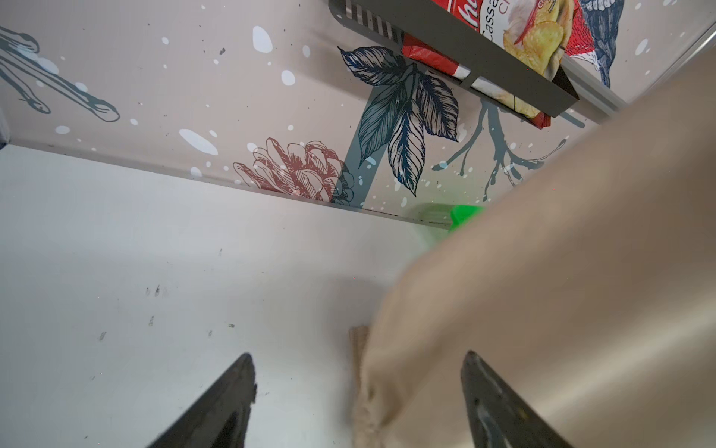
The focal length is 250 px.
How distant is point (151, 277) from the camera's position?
0.319 meters

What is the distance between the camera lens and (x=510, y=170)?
27.39 inches

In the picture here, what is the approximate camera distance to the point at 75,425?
0.215 metres

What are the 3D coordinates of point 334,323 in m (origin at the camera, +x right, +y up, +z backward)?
(-0.033, -0.147, -0.378)

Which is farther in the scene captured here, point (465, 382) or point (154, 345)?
point (154, 345)

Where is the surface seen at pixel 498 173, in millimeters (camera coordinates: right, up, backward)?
(393, 116, -699)

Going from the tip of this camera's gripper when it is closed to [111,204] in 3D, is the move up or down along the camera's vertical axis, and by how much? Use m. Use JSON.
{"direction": "up", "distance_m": 0.069}

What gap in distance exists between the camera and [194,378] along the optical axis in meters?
0.268

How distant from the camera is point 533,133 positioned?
629 mm

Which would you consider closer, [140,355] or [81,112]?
[140,355]

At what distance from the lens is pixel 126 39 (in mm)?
355

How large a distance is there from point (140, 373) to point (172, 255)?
142 millimetres

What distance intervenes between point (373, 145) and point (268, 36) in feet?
0.876

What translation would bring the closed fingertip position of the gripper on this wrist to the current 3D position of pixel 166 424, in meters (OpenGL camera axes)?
(-0.178, -0.130, -0.142)

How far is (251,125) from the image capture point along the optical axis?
469mm

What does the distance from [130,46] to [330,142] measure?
1.081ft

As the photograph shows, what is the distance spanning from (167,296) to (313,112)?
0.362 m

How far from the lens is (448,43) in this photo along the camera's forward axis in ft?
0.981

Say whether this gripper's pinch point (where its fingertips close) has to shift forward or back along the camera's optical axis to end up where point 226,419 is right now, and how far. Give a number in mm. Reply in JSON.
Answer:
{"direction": "back", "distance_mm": 19}

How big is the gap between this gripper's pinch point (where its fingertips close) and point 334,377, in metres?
0.273

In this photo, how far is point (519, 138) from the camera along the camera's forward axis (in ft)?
2.080

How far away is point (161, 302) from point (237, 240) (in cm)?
12.9

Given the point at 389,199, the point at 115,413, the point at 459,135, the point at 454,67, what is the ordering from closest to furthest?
the point at 115,413 → the point at 454,67 → the point at 459,135 → the point at 389,199

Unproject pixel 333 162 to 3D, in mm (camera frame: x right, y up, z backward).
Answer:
(-51, 116, -560)

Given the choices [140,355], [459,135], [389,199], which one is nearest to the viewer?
[140,355]

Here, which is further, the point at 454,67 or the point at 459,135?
the point at 459,135

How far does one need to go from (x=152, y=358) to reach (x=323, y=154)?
0.411 metres
